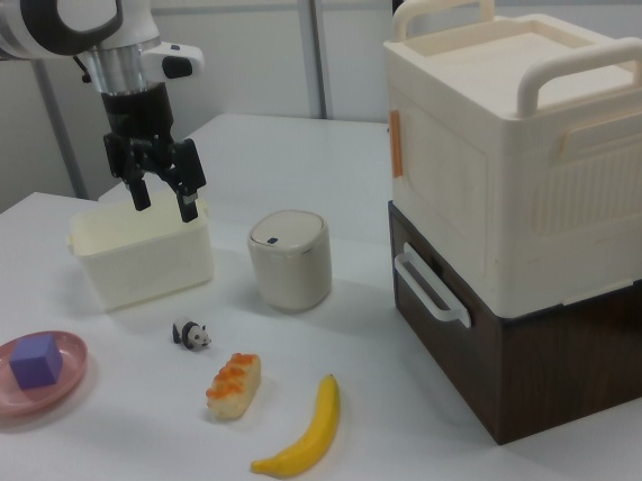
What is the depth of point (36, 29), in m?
0.647
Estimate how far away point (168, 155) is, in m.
0.824
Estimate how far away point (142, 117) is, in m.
0.782
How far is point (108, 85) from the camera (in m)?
0.759
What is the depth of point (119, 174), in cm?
88.5
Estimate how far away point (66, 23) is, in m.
0.654
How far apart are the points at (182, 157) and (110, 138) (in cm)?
12.9
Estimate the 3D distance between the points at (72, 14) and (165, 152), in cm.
19.3
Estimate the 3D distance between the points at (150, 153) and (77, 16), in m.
0.192
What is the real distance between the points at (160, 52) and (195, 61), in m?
0.039
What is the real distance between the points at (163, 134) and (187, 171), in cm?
5.3
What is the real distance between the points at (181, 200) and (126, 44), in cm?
18.8
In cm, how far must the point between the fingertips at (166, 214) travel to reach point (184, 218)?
5.0
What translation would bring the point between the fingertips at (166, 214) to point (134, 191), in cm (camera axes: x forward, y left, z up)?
0.7, 4.4, 3.0
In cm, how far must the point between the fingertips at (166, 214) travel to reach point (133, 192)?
5.3
